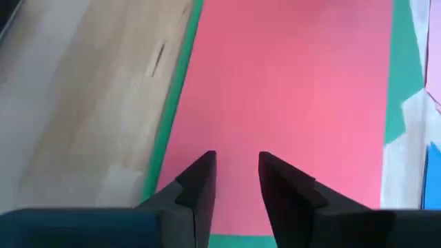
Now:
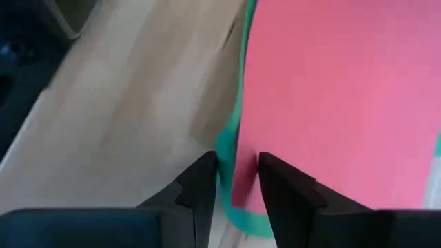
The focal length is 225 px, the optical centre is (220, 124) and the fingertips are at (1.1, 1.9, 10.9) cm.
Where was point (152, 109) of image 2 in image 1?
[81, 141]
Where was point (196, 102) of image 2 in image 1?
[129, 129]
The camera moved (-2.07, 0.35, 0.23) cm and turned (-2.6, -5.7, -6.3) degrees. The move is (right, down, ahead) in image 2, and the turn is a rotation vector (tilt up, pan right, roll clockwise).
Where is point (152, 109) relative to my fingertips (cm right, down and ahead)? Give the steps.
Same point in image 1: (81, 141)
Lens distortion: small
With the camera's turn undone = (81, 141) rotated by (2.6, 5.7, 6.3) degrees = (110, 117)
Shift in x = 110 − 152 = -42 px
Pixels from centre = 110 − 220 = -110 px
Depth = (focal length × move right − pixels from centre × move ahead) / shift = (225 × (-2.07) − (-110) × 0.23) / (-42) = (-465.75 − (-25.3)) / (-42) = -440.45 / (-42) = 10.5 cm
Right of the camera = (x − centre x) × depth / focal length = (152 − 220) × 10.5 / 225 = -3.2 cm
Down from the camera = (y − centre y) × depth / focal length = (109 − 124) × 10.5 / 225 = -0.7 cm
From the fingertips = (right, down, depth) − fingertips = (-3.2, -0.7, 10.5) − (1.1, 1.9, 10.9) = (-4.3, -2.6, -0.4) cm
Would closing now pinch that exact spot? no
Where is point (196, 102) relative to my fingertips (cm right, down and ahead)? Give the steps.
Same point in image 1: (129, 129)
Lens distortion: small
With the camera's turn undone = (129, 129) rotated by (2.6, 5.7, 6.3) degrees = (155, 110)
Shift in x = 155 − 196 = -41 px
Pixels from centre = 155 − 220 = -65 px
Depth = (focal length × move right − pixels from centre × move ahead) / shift = (225 × (-2.07) − (-65) × 0.23) / (-41) = (-465.75 − (-14.95)) / (-41) = -450.8 / (-41) = 11.0 cm
Right of the camera = (x − centre x) × depth / focal length = (196 − 220) × 11.0 / 225 = -1.2 cm
Down from the camera = (y − centre y) × depth / focal length = (102 − 124) × 11.0 / 225 = -1.1 cm
From the fingertips = (right, down, depth) − fingertips = (-1.2, -1.1, 11.0) − (1.1, 1.9, 10.9) = (-2.3, -3.0, 0.1) cm
Would closing now pinch that exact spot? no
